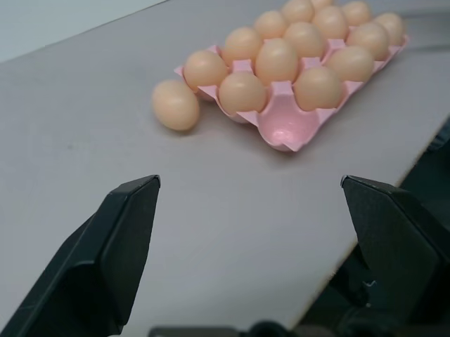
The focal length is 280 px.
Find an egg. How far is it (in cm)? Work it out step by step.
Position in the image: (174, 101)
Edges: (175, 81), (175, 130)
Size in pixels = 130 - 81 = 49 px
Real size ≈ 4.1 cm
Depth = focal length * real size / size in pixels = 280 * 4.1 / 49 = 23.4 cm
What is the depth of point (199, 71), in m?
0.233
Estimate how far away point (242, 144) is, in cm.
23.6
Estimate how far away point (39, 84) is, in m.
0.277
